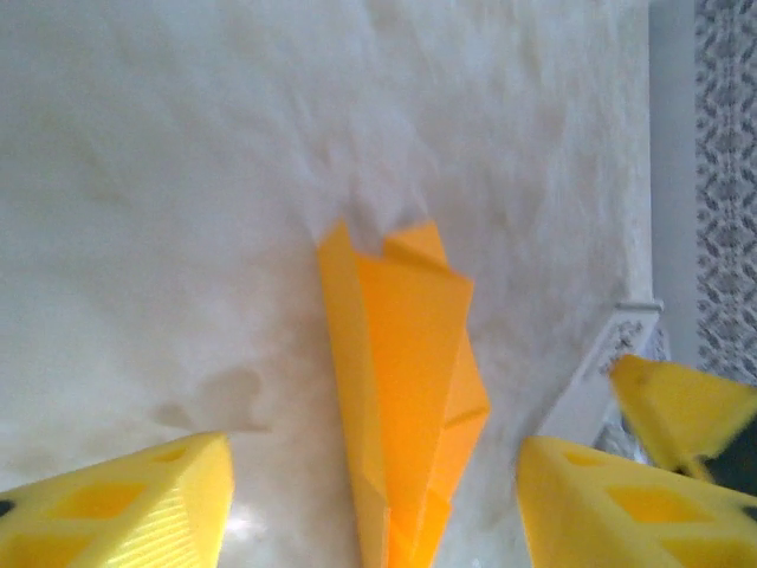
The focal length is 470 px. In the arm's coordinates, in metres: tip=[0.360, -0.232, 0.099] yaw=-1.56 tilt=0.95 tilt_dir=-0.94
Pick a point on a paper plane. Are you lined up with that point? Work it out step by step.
Paper plane: pixel (408, 389)
Where the gripper would land if lowered straight down: (175, 398)
Offset right in the picture ~ 0.073 m
Offset up in the picture ~ -0.002 m
Picture right, in the arm's axes = (cos(yaw), sin(yaw)) = (cos(-1.56), sin(-1.56)) = (0.011, -1.000)
Picture up, in the arm's axes = (-sin(yaw), cos(yaw)) = (1.000, 0.011)
Move = offset right * picture right + offset up * picture up = 0.073 * (0.011, -1.000) + (-0.002) * (1.000, 0.011) = (-0.001, -0.073) m
Target = tip + move = (0.360, -0.232) + (-0.001, -0.073) = (0.359, -0.305) m
Length of the move = sqrt((-0.001)**2 + (-0.073)**2) = 0.073 m
Lined up (within 0.02 m)? 0.073 >= 0.02, so no
